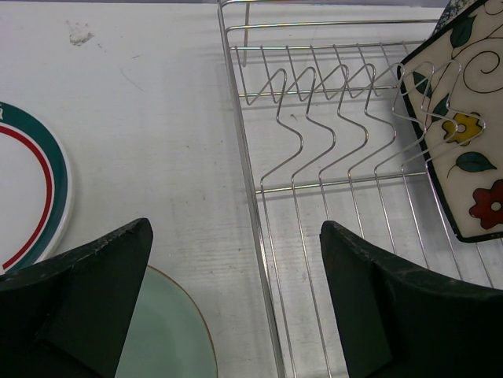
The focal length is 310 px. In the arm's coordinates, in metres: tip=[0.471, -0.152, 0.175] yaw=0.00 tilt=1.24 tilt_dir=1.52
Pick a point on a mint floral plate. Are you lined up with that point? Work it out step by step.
Mint floral plate: pixel (453, 74)
Going straight down, the gripper lands at: (218, 266)
Error right in the picture ≈ 0.226 m
Error up in the picture ≈ 0.181 m
Picture right, in the arm's axes = (cos(yaw), sin(yaw)) = (cos(0.00), sin(0.00)) = (1.000, 0.000)
Picture up, in the arm's axes = (-sin(yaw), cos(yaw)) = (0.000, 1.000)
Move = error right × picture right + error up × picture up = 0.226 × (1.000, 0.000) + 0.181 × (0.000, 1.000) = (0.226, 0.181) m
Goal = tip + move = (0.471, -0.152) + (0.226, 0.181) = (0.697, 0.029) m
Length of the move = √(0.226² + 0.181²) = 0.290 m
Lined up (within 0.02 m)? 0.290 ≥ 0.02, so no
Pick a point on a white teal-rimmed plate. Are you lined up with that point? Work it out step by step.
White teal-rimmed plate: pixel (35, 173)
Going straight down, the gripper lands at: (218, 266)
Error right in the picture ≈ -0.177 m
Error up in the picture ≈ 0.081 m
Picture right, in the arm's axes = (cos(yaw), sin(yaw)) = (cos(0.00), sin(0.00)) = (1.000, 0.000)
Picture up, in the arm's axes = (-sin(yaw), cos(yaw)) = (0.000, 1.000)
Move = error right × picture right + error up × picture up = -0.177 × (1.000, 0.000) + 0.081 × (0.000, 1.000) = (-0.177, 0.081) m
Goal = tip + move = (0.471, -0.152) + (-0.177, 0.081) = (0.294, -0.071) m
Length of the move = √((-0.177)² + 0.081²) = 0.195 m
Lined up (within 0.02 m)? 0.195 ≥ 0.02, so no
